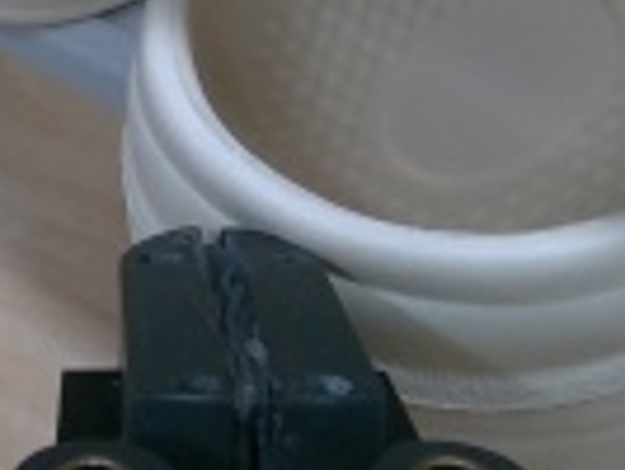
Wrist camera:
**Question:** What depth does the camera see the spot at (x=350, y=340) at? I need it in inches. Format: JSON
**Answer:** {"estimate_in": 3.3}

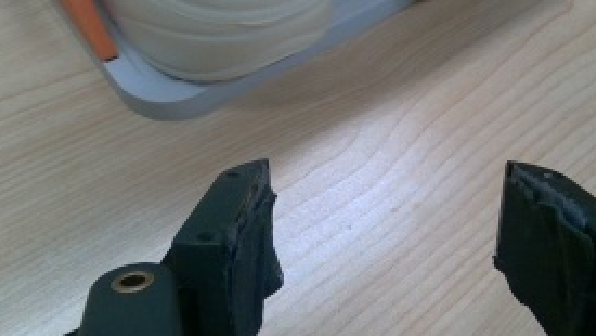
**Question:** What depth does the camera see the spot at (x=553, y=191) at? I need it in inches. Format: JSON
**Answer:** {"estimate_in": 3.3}

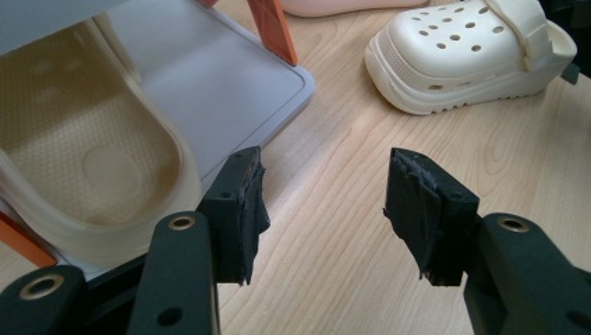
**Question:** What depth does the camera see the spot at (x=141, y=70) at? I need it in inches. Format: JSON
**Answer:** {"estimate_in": 9.9}

